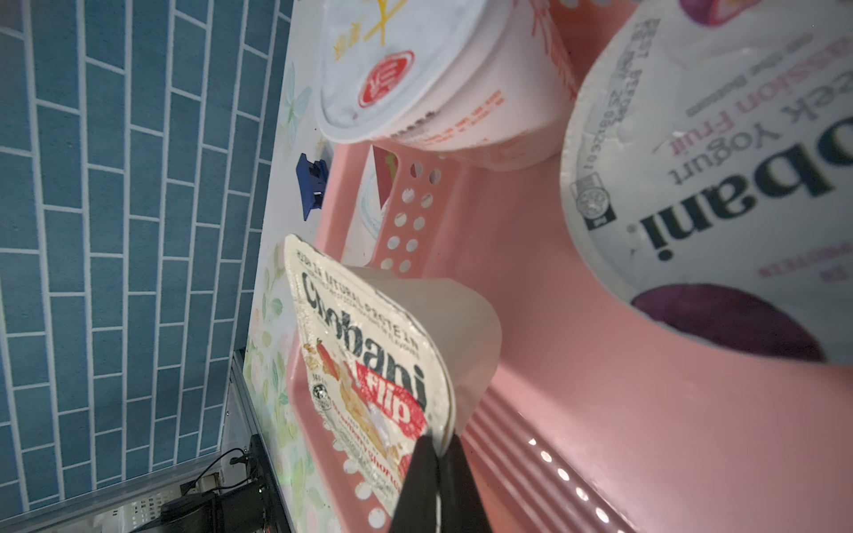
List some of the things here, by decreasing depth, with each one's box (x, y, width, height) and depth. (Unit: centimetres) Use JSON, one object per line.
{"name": "blue plastic clip", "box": [296, 153, 33, 68], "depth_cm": 32.8}
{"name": "pink plastic basket", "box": [288, 0, 565, 533], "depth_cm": 14.0}

